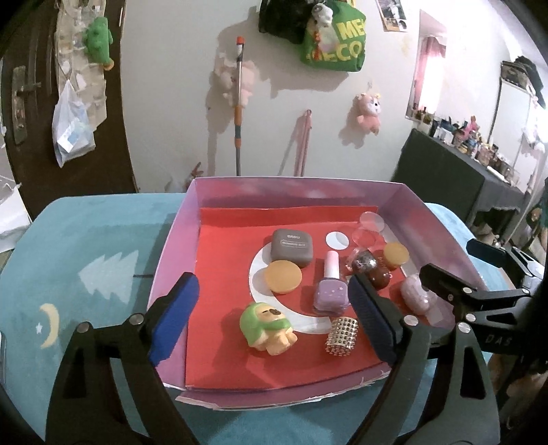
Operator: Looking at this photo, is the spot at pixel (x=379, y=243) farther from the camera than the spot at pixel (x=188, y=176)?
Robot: No.
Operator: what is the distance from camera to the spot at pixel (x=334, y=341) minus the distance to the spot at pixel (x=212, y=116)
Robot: About -34.1 inches.
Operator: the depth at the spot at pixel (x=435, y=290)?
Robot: About 4.5 inches.
